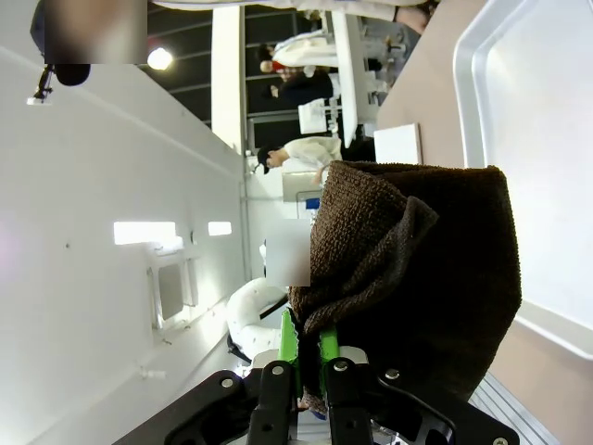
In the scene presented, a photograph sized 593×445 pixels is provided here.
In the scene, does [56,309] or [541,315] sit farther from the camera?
[56,309]

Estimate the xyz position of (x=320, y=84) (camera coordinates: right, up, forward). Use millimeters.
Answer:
(289, 1766, 3915)

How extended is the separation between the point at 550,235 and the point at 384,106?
0.844 metres

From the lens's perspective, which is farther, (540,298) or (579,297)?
(540,298)

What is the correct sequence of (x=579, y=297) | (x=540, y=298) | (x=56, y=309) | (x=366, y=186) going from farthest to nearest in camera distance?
(x=56, y=309) → (x=540, y=298) → (x=579, y=297) → (x=366, y=186)

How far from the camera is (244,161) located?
6.168 meters

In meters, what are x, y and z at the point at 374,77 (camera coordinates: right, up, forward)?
(1.016, 1.962, 4.034)

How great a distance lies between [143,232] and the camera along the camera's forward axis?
2792mm

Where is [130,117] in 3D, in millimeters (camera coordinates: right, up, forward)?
(-1468, 980, 2634)

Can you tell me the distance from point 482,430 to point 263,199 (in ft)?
19.922

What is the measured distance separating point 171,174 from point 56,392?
8.166 ft

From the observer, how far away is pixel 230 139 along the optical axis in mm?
6154

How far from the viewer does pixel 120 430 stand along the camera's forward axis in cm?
197.4

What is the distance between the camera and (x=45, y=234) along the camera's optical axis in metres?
1.636

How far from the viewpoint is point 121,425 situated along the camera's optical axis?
6.563ft

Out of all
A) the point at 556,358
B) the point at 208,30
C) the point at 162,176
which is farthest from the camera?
the point at 208,30

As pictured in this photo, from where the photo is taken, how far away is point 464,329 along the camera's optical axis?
0.137 metres

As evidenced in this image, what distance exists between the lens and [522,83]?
294mm

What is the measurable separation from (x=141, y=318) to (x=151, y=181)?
1.278 m

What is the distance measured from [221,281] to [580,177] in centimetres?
473.1

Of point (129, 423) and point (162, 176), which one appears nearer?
point (129, 423)

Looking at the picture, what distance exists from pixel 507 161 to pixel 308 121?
4.912 meters

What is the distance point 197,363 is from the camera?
355.3cm
